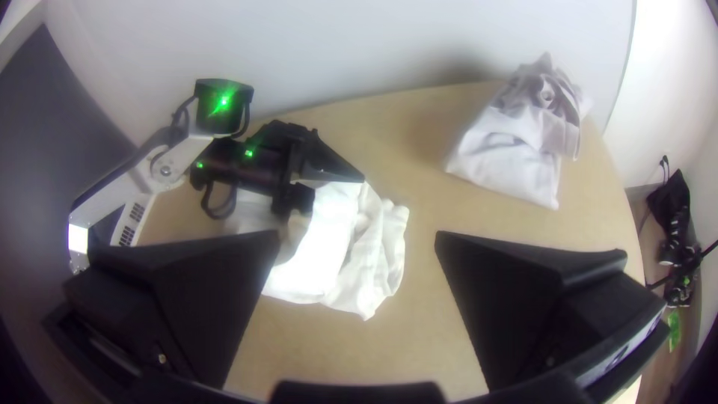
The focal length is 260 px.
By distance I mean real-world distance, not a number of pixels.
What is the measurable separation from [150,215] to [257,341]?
63.9 centimetres

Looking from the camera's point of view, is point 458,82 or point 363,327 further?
point 458,82

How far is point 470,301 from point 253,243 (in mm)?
78

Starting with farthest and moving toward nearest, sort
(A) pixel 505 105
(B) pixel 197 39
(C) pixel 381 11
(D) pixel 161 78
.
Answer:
(D) pixel 161 78
(B) pixel 197 39
(C) pixel 381 11
(A) pixel 505 105

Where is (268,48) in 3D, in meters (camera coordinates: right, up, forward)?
(-0.247, 0.333, 0.607)

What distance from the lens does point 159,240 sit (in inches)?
20.99

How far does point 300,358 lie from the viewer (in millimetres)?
274

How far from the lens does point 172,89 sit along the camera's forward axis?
75.8 centimetres

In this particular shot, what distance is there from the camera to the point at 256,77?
0.692 m

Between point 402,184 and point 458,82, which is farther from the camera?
point 458,82

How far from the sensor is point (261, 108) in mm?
793

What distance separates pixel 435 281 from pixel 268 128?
287 millimetres

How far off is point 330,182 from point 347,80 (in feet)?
1.523

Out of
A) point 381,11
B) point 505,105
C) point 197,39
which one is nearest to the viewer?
point 505,105

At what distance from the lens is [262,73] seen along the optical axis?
0.679 m

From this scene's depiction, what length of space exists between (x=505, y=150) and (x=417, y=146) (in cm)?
16.6

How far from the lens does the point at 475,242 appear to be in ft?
0.248

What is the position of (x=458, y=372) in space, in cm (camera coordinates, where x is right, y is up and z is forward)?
(11.2, -22.7, 20.9)

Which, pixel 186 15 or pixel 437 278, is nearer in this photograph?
pixel 437 278

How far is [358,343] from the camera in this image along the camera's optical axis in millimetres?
269

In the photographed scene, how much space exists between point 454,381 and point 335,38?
0.693m

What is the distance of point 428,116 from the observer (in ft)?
1.515

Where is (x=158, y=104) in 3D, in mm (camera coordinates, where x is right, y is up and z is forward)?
(-869, 291, 834)
